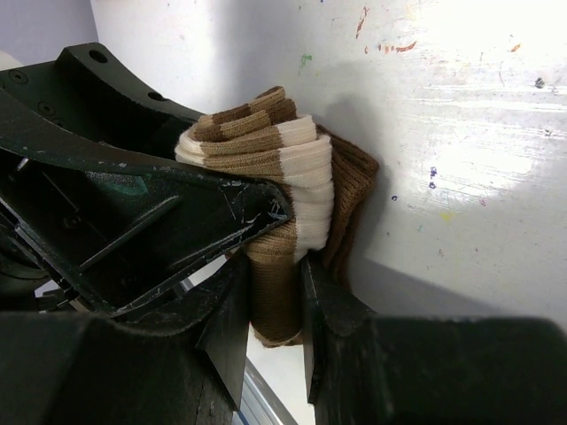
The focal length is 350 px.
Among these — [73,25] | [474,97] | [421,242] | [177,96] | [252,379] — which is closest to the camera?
[474,97]

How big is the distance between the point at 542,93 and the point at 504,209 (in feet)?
0.08

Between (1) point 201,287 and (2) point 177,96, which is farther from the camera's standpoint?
(2) point 177,96

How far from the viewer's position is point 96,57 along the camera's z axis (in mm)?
163

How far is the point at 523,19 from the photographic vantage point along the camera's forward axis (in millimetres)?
63

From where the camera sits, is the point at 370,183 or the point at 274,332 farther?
the point at 274,332

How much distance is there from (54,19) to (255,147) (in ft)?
2.16

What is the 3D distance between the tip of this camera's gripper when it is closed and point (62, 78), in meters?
0.12

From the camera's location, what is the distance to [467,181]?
8.0 cm

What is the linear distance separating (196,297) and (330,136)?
0.212 feet

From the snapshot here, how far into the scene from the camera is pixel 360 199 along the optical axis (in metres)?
0.11

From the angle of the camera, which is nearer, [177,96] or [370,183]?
[370,183]

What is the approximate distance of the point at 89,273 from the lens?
0.402ft

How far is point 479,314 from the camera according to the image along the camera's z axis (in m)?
0.09

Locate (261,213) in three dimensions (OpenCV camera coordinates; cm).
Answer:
(-0.9, 0.1, 11.2)

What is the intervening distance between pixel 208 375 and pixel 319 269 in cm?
5.1

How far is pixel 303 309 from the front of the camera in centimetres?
12.7

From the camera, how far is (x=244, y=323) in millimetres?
117

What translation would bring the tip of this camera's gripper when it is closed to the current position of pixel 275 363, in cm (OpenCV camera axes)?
(-0.4, 7.7, 6.8)

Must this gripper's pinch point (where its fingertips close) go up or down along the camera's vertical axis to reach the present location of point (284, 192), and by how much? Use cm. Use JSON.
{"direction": "up", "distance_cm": 2.4}

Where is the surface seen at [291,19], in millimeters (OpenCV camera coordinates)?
(0, -65, 118)

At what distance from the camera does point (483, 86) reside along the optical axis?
72 mm

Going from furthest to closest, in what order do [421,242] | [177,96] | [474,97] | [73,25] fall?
1. [73,25]
2. [177,96]
3. [421,242]
4. [474,97]

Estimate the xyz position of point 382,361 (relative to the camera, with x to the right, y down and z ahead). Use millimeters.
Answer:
(9, 14, 32)

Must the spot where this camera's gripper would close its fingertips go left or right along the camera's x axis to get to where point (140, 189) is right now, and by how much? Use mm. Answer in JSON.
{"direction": "left", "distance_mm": 43}

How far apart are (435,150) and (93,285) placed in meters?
0.12

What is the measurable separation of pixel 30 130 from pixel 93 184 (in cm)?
2.5
